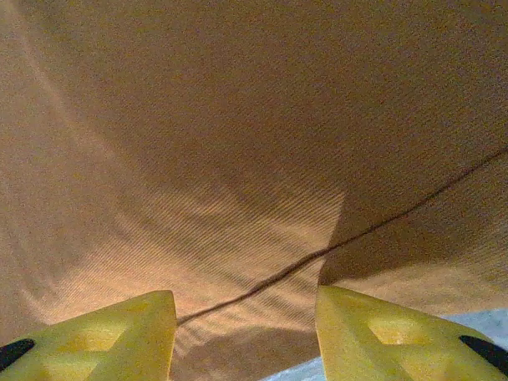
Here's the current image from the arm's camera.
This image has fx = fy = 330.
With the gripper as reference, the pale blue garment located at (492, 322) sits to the right.
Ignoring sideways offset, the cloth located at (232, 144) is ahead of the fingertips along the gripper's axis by 2.1 cm.
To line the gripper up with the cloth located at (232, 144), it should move 0.4 cm left and 4.1 cm up.
